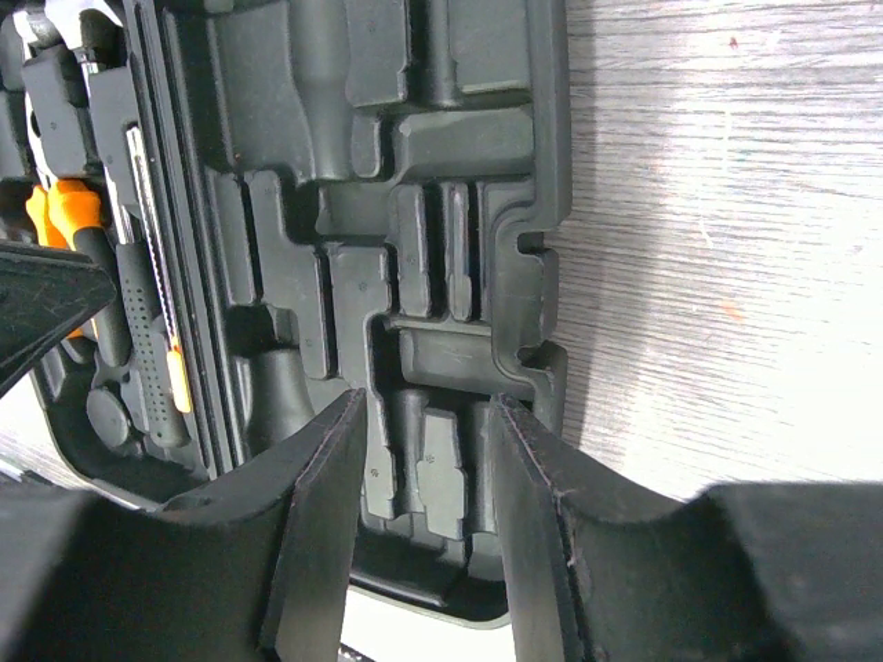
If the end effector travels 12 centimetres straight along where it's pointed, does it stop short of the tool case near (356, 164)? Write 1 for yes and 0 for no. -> 0
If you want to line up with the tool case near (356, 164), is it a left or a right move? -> Left for the tool case near (356, 164).
